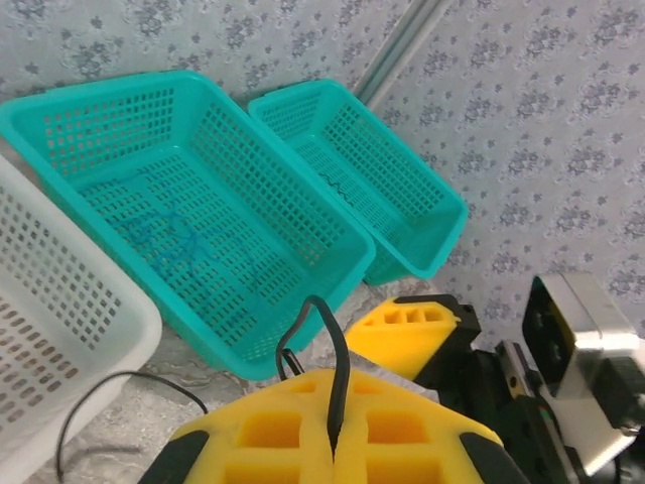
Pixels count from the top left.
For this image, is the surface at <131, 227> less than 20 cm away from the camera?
No

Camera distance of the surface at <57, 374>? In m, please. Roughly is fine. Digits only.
0.34

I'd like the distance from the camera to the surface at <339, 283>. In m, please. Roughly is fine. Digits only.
0.45

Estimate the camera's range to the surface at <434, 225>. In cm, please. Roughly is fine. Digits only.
70

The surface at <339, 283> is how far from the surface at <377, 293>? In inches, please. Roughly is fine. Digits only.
7

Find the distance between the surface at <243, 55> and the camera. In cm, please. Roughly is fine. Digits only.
57

